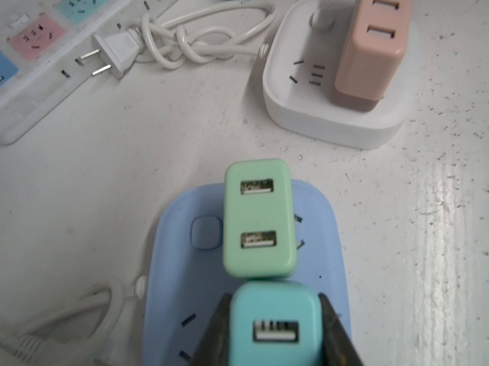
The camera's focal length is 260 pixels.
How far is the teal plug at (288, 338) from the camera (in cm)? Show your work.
Physical size ≈ 2.5 cm
Opposite edges: (229, 338), (322, 338)
Apparent size = 322 - 229 = 93 px
Distance = focal length · physical size / apparent size = 260 · 2.5 / 93 = 7.0 cm
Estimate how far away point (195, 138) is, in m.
0.195
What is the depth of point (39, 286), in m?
0.163
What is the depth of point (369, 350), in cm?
14.1
